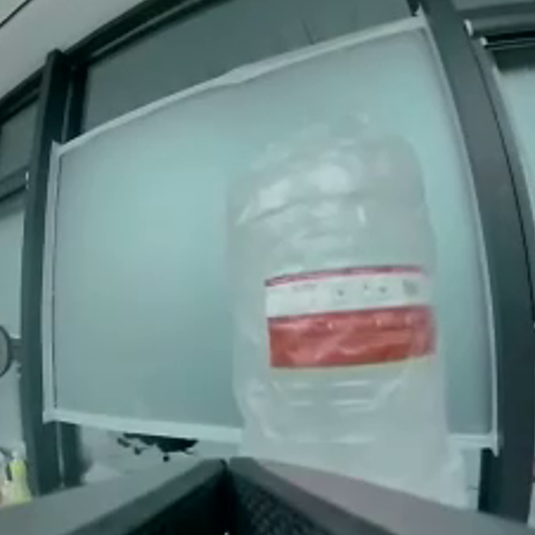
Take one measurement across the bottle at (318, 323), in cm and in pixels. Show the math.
True size ≈ 21.9 cm
Endpoints: (235, 334), (432, 310)
Size in pixels = sqrt((432 - 235)^2 + (334 - 310)^2) = 198 px
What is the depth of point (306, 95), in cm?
102.2
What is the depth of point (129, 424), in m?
1.220
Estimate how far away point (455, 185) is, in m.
0.805
